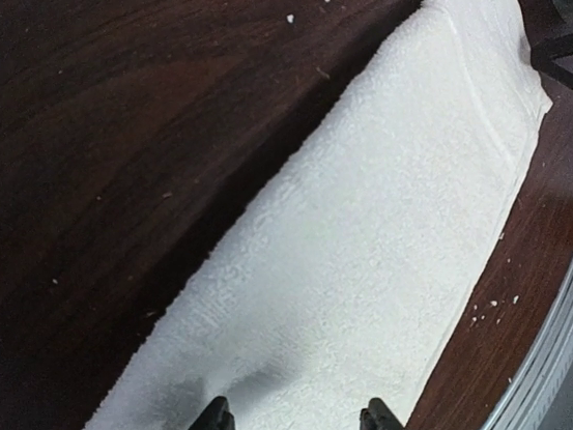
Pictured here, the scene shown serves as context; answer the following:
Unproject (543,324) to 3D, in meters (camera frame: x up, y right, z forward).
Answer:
(-0.090, 0.217, 0.229)

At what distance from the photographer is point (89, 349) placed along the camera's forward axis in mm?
88

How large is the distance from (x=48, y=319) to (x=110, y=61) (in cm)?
7.8

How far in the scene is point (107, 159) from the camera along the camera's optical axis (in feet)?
0.296

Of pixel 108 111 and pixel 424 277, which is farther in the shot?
pixel 424 277

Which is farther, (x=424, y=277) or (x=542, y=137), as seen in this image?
(x=542, y=137)

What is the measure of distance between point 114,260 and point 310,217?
0.062 m

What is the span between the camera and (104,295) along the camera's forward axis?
90mm

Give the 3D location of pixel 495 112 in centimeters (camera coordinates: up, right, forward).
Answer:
(5.8, 11.5, 16.4)

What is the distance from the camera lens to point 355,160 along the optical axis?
11.9 cm

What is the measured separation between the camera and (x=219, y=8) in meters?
0.103

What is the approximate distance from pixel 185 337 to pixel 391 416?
6.1 centimetres

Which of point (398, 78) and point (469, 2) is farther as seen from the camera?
point (469, 2)

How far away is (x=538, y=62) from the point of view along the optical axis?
176 millimetres

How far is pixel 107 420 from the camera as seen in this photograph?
0.083m

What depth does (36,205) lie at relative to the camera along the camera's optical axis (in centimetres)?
8.1

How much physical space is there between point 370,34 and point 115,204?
4.69 inches

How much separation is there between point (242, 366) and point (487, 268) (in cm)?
15.1

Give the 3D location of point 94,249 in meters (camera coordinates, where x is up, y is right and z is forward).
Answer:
(-0.009, -0.055, 0.089)

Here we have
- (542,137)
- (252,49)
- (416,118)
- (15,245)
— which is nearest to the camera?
(15,245)

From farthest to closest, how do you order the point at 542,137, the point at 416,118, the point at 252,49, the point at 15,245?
the point at 542,137, the point at 416,118, the point at 252,49, the point at 15,245

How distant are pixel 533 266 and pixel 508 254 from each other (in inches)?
1.87

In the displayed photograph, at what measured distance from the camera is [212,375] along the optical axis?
3.80 inches
